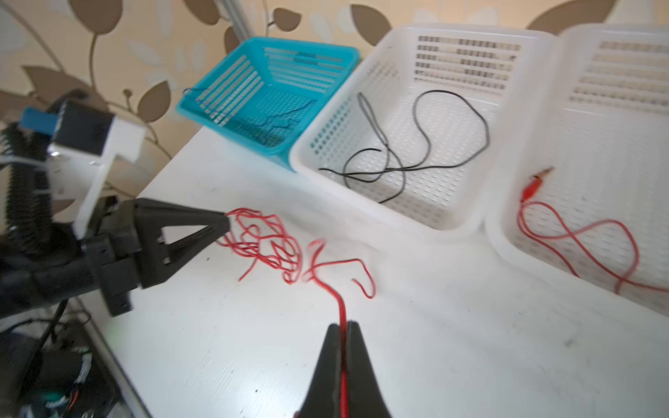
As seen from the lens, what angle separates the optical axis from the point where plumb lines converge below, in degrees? 34
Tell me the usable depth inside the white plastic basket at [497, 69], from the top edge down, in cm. 10.1
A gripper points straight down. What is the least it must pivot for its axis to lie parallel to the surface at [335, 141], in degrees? 13
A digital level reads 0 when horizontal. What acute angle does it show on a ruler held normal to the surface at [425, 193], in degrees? 88
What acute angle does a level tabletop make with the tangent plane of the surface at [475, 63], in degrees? 75
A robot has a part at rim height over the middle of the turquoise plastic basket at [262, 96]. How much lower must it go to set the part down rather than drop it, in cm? 10.2
